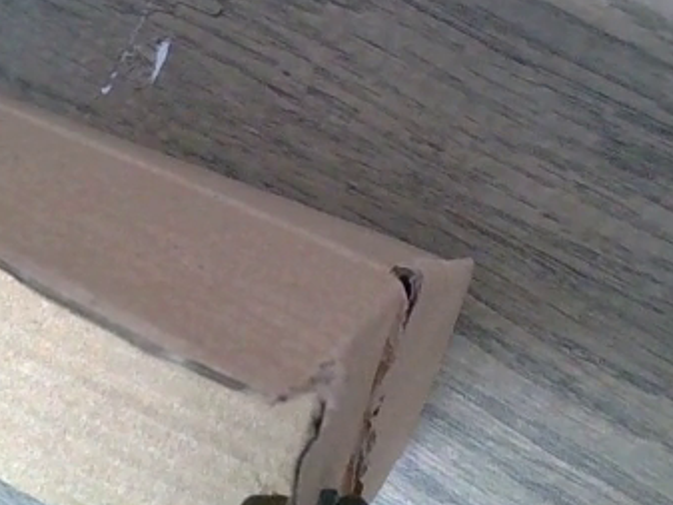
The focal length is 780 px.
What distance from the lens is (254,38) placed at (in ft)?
0.68

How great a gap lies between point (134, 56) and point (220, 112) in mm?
31

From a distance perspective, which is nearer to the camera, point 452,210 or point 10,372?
point 10,372

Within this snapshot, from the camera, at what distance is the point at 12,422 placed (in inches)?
4.35

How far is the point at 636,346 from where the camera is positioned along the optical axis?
185 millimetres

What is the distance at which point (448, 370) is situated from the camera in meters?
0.19

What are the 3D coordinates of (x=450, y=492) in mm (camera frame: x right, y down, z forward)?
(27, 58, 190)

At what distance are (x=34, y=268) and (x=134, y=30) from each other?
4.91 inches

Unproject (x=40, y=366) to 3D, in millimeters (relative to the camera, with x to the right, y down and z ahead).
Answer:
(-42, 16, 109)

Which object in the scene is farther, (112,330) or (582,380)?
(582,380)

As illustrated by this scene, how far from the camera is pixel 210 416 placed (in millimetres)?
103

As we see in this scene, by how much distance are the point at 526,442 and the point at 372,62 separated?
0.10 meters

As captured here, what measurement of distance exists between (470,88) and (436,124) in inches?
0.48

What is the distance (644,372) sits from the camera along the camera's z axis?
184 mm

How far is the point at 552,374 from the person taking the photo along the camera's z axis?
7.39 inches

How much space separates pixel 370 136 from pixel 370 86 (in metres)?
0.01

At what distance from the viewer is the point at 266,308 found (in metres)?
0.11

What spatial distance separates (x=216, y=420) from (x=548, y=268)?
0.11m

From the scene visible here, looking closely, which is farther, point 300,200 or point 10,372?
point 300,200

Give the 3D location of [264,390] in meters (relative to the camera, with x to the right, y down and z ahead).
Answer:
(-0.009, 0.018, 0.101)

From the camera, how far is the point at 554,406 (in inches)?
7.36
